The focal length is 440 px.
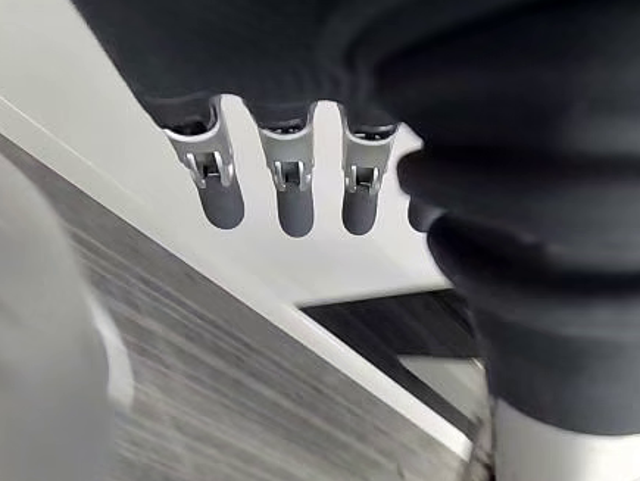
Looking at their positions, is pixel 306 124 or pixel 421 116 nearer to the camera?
pixel 421 116

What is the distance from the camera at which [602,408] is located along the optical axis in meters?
0.06

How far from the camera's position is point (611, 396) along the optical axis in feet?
0.19

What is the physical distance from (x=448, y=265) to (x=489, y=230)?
1.6 cm

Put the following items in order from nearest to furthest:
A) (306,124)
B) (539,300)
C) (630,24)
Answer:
(630,24), (539,300), (306,124)

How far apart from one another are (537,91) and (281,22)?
0.135 feet

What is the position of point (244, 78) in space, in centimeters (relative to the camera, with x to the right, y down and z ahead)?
(-1.3, -2.9, 8.4)

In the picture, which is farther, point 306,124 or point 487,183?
point 306,124

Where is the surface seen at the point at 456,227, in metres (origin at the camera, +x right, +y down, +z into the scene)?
(0.022, -0.002, 0.069)

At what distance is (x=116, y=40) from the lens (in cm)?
9.4

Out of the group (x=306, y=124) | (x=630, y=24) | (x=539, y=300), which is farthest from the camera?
(x=306, y=124)

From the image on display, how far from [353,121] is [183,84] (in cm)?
5.2

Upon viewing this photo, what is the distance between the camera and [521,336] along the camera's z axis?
0.223 ft

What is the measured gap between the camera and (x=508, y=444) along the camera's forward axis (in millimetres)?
81

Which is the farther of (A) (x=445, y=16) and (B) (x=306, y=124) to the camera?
(B) (x=306, y=124)

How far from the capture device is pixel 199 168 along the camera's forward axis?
0.579 feet

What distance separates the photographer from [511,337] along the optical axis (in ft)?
0.23

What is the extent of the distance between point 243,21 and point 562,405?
0.265ft

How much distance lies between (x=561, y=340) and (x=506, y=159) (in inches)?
1.13

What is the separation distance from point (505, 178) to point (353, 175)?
11.9 cm

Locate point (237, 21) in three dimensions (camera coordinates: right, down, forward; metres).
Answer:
(-0.013, -0.035, 0.076)

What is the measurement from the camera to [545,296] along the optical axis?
60 mm

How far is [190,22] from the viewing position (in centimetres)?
8.1
